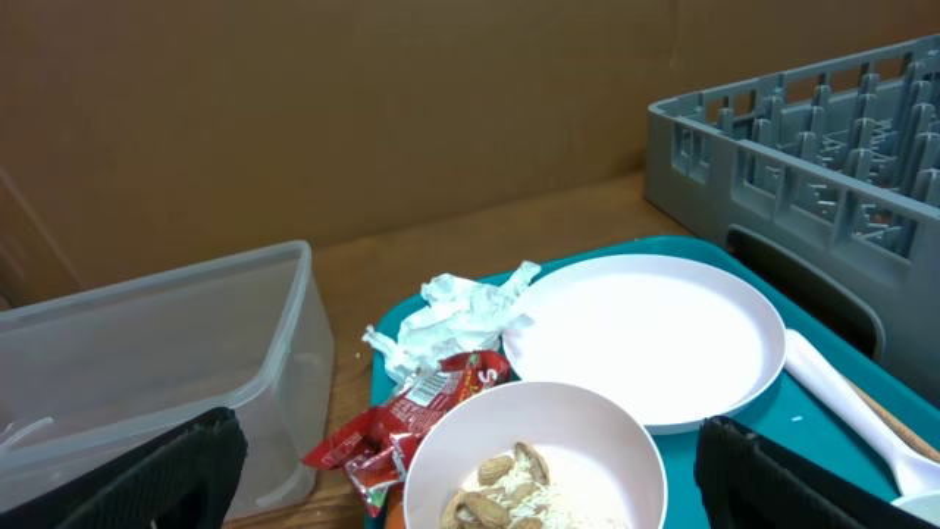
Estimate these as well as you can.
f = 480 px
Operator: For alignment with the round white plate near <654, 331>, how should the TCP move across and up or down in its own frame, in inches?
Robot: 5.3 in right and 4.9 in down.
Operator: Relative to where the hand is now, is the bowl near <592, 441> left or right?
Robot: Right.
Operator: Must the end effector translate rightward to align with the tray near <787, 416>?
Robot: Yes.
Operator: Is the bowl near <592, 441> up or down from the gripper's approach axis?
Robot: Down.
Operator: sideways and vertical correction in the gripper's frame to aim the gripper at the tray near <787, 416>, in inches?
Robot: 7.1 in right and 4.9 in down.
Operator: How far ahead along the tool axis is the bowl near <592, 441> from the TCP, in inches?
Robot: 4.6 in.
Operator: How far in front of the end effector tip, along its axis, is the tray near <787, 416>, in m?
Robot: 0.134 m.
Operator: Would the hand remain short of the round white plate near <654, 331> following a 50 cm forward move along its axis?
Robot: No.
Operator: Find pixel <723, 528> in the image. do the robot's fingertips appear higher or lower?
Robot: Higher.
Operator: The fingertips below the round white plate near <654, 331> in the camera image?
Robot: Yes.
